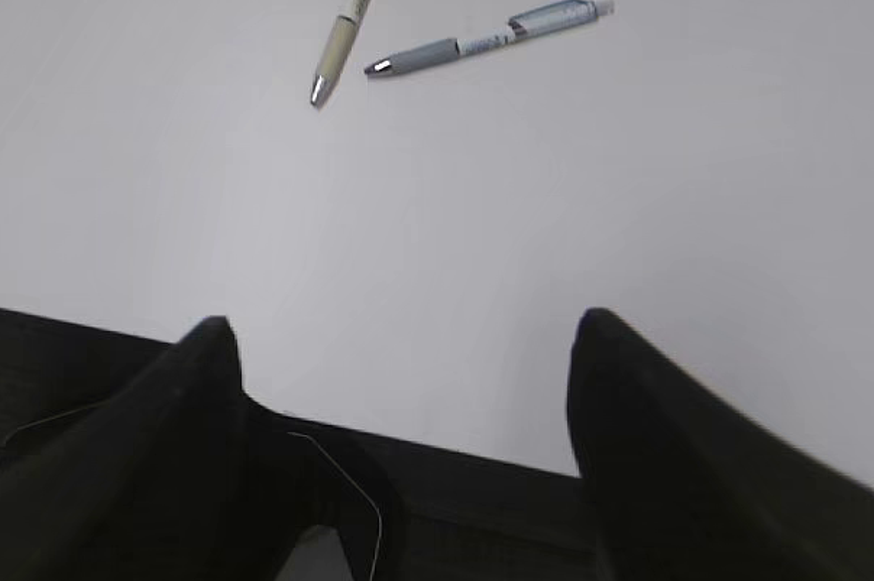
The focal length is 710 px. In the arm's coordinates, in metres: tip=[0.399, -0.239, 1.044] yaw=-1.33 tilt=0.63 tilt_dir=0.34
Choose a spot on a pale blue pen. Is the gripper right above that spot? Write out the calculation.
Pale blue pen: pixel (557, 16)
Where the gripper would land: (433, 362)
Error right in the image: about 0.072 m
Error up in the image: about 0.189 m
Image right, in the arm's axes = (cos(yaw), sin(yaw)) = (cos(-1.33), sin(-1.33)) = (0.238, -0.971)
Image up, in the arm's axes = (-sin(yaw), cos(yaw)) = (0.971, 0.238)
Move = error right * image right + error up * image up = 0.072 * (0.238, -0.971) + 0.189 * (0.971, 0.238) = (0.201, -0.025) m
New position = tip + move = (0.399, -0.239) + (0.201, -0.025) = (0.600, -0.264) m
Length of the move = sqrt(0.201^2 + (-0.025)^2) = 0.203 m
Lined up (within 0.02 m)? 0.203 >= 0.02, so no
